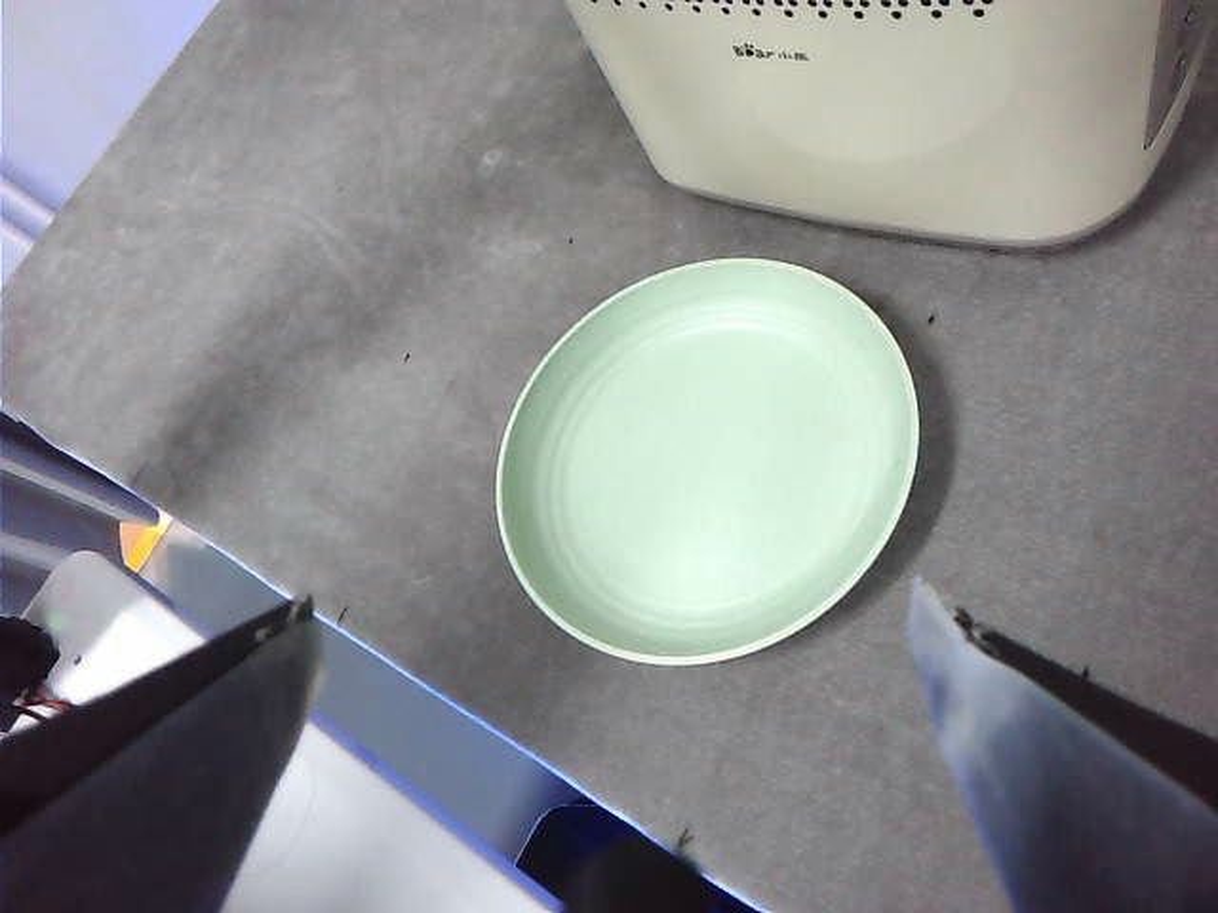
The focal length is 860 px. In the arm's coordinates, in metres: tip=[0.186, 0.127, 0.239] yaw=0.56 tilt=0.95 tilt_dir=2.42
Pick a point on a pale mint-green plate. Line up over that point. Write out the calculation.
Pale mint-green plate: pixel (573, 478)
Going straight down, the gripper lands at: (844, 816)
Error right in the picture ≈ -0.112 m
Error up in the picture ≈ 0.158 m
Picture right, in the arm's axes = (cos(yaw), sin(yaw)) = (cos(0.56), sin(0.56)) = (0.847, 0.531)
Picture up, in the arm's axes = (-sin(yaw), cos(yaw)) = (-0.531, 0.847)
Move = error right × picture right + error up × picture up = -0.112 × (0.847, 0.531) + 0.158 × (-0.531, 0.847) = (-0.179, 0.074) m
Goal = tip + move = (0.186, 0.127) + (-0.179, 0.074) = (0.007, 0.201) m
Distance to move = √((-0.179)² + 0.074²) = 0.194 m
Already lined up (within 0.02 m)? 0.194 ≥ 0.02, so no
